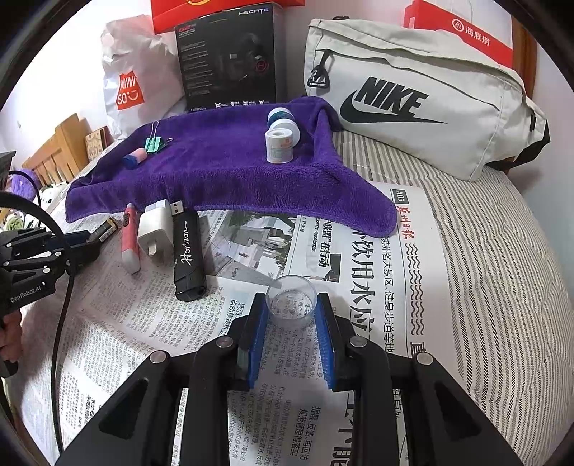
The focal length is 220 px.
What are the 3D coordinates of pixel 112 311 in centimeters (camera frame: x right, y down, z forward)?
(-13.1, 5.0, 11.7)

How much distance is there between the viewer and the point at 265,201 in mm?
169

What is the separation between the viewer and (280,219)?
0.173m

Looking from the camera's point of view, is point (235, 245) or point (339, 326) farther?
point (235, 245)

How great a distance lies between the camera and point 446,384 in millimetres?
48

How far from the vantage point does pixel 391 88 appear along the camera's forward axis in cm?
20.6

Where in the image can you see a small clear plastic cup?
(291,303)

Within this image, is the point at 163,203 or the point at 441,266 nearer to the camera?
the point at 441,266

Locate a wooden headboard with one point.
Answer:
(57, 147)

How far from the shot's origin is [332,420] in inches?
3.15

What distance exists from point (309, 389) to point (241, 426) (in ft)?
0.130

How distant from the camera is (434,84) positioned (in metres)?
0.172

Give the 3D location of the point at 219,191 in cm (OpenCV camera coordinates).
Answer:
(-5.8, -4.2, 16.7)

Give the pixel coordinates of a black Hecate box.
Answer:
(227, 57)

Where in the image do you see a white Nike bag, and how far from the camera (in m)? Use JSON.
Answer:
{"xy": [423, 100], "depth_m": 0.189}

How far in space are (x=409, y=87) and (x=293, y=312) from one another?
11.04 inches

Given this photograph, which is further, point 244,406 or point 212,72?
point 212,72

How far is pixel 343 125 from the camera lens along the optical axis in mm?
288

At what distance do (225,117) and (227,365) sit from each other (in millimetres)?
344

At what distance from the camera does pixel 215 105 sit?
385 mm

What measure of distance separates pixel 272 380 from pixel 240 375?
0.132 ft
